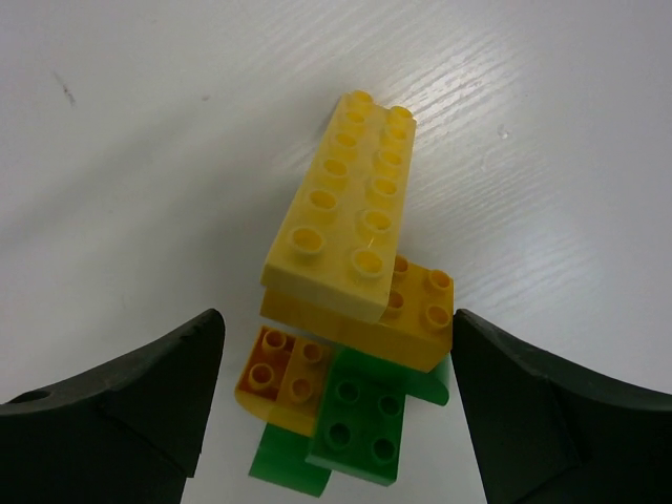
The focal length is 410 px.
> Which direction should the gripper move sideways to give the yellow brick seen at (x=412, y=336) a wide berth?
Left
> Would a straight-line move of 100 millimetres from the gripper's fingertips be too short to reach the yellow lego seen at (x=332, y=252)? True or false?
False
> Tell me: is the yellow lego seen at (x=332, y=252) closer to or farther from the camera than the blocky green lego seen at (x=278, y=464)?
Closer
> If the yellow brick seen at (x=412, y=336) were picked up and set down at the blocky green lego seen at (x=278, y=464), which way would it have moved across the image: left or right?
Left
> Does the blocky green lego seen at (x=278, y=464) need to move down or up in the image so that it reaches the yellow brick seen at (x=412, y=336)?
Up
